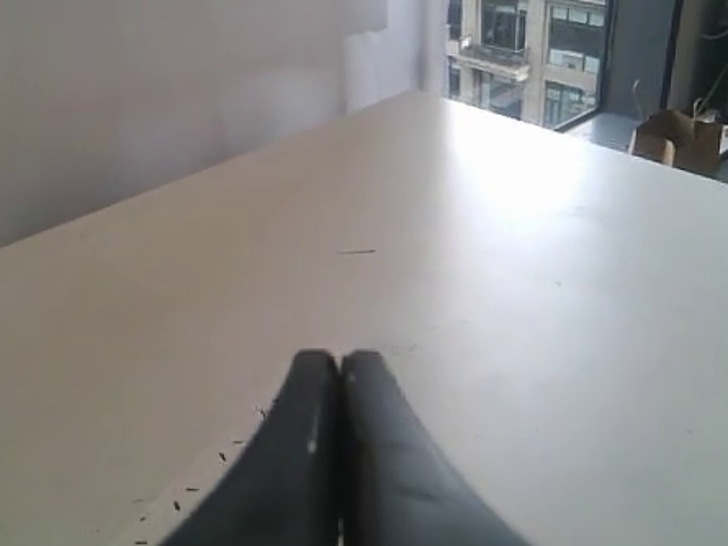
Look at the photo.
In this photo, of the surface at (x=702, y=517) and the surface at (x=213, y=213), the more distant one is the surface at (x=213, y=213).
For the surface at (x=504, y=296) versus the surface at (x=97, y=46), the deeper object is the surface at (x=97, y=46).
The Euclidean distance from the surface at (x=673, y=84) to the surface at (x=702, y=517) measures 175.4 cm.
